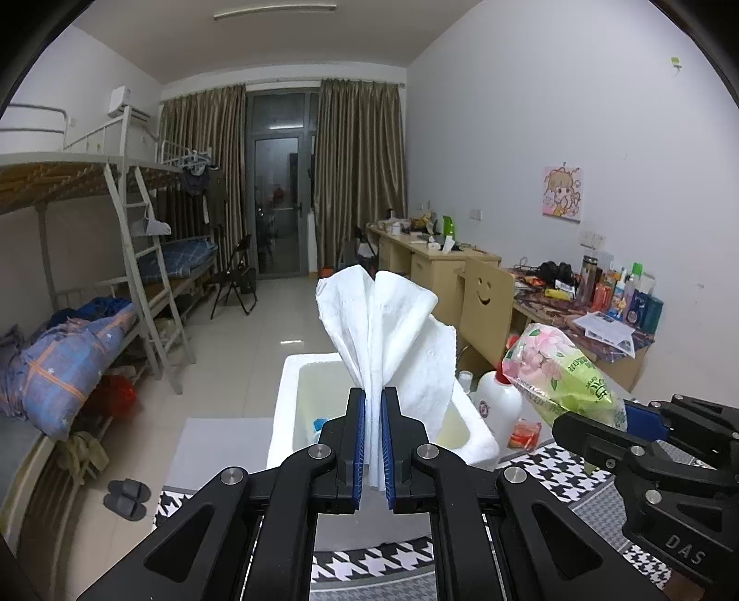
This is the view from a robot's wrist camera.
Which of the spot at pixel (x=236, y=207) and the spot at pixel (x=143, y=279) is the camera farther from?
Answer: The spot at pixel (x=236, y=207), it's more distant.
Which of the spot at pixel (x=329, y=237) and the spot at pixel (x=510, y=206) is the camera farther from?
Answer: The spot at pixel (x=329, y=237), it's more distant.
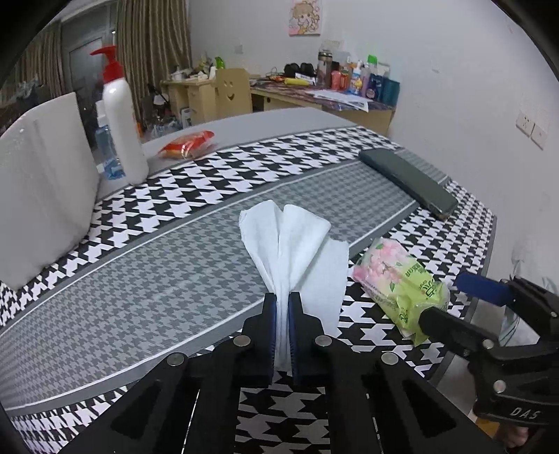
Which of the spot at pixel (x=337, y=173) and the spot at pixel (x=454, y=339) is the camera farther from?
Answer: The spot at pixel (x=337, y=173), it's more distant.
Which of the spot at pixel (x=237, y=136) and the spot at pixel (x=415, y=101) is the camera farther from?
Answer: The spot at pixel (x=415, y=101), it's more distant.
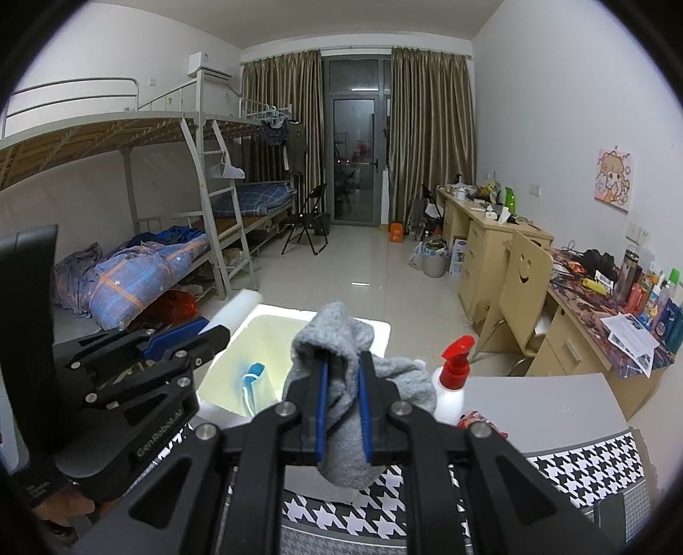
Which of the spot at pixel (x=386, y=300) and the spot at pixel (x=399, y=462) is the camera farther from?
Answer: The spot at pixel (x=386, y=300), it's more distant.
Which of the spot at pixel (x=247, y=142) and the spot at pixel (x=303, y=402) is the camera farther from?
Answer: The spot at pixel (x=247, y=142), it's more distant.
